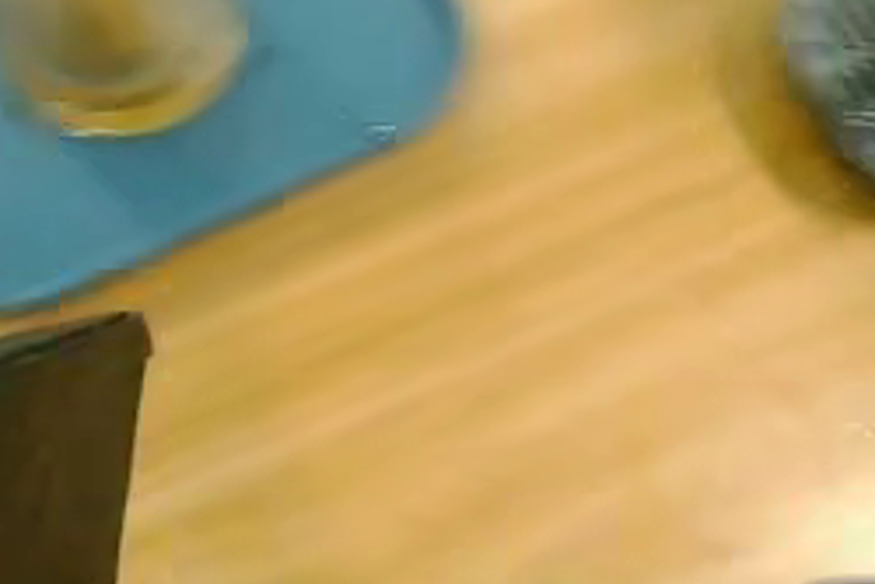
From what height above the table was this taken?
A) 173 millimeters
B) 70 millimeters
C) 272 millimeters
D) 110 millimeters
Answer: C
